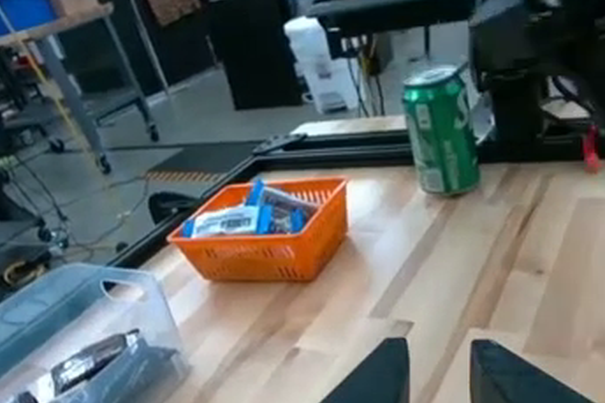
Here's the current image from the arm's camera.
Fingertips to the orange basket @ 233,257: how far?
(A) 0.71 m
(B) 1.13 m
(C) 0.28 m
(D) 0.45 m
D
